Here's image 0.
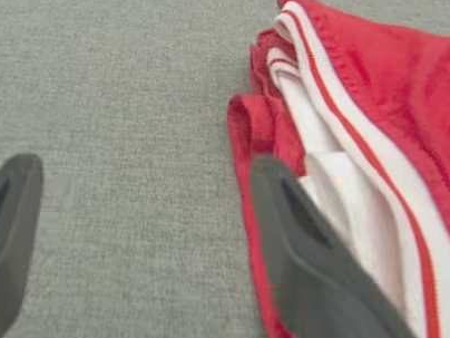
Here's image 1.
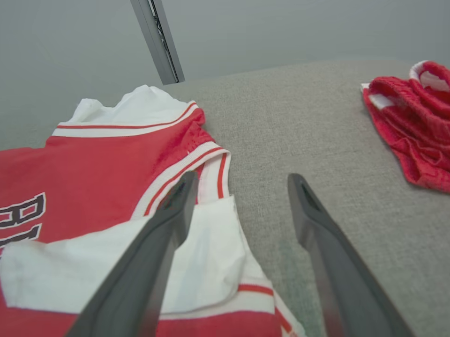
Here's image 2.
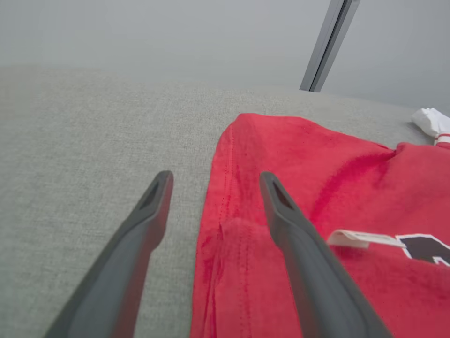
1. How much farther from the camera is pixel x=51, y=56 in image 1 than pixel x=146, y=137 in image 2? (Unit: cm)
37.8 cm
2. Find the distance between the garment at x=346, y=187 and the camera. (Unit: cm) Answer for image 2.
18.7 cm
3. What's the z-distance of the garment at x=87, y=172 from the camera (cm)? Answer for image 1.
19.8 cm
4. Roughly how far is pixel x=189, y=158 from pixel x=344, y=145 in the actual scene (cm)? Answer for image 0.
5.7 cm
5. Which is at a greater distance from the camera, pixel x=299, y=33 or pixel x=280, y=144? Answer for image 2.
pixel x=299, y=33
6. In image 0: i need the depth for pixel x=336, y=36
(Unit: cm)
20.1 cm
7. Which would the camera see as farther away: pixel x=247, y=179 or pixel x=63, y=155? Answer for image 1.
pixel x=63, y=155
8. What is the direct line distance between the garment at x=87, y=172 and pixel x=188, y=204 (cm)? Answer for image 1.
14.6 cm
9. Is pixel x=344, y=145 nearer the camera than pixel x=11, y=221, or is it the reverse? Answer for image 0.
pixel x=11, y=221
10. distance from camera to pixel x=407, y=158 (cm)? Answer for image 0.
16.9 cm
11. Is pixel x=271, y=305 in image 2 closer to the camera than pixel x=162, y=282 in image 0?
yes
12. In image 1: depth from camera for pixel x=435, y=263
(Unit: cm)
11.3 cm
